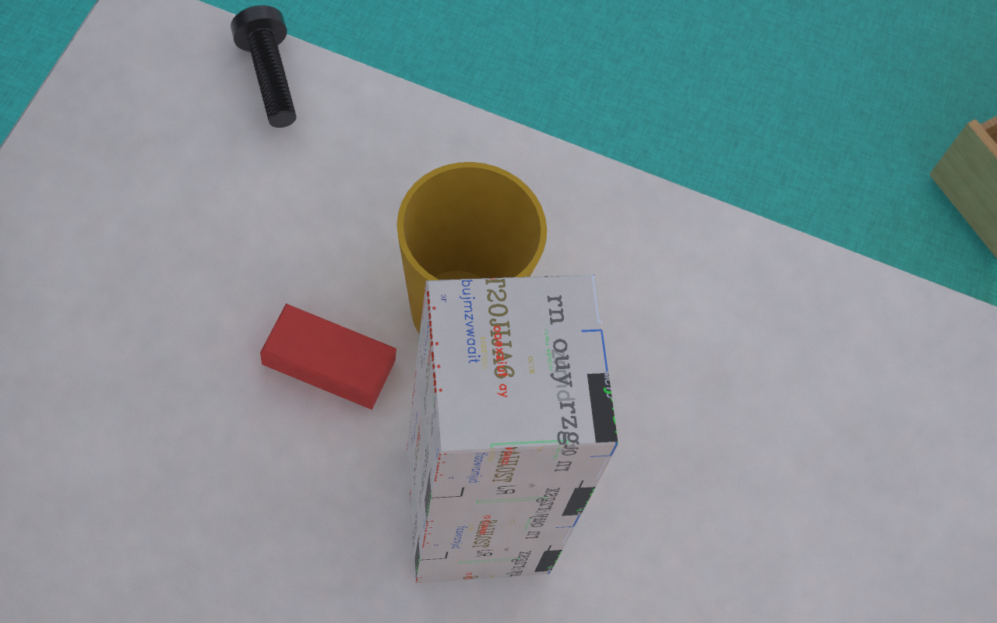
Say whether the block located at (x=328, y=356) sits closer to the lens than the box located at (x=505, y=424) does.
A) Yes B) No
B
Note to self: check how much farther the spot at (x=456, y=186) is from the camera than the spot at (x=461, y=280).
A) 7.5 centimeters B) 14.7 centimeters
B
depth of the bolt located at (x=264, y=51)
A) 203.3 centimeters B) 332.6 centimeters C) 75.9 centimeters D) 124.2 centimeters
C
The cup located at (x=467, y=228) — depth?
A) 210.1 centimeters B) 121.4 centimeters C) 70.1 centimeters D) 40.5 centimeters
C
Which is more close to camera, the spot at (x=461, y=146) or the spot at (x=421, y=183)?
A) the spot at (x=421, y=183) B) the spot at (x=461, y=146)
A
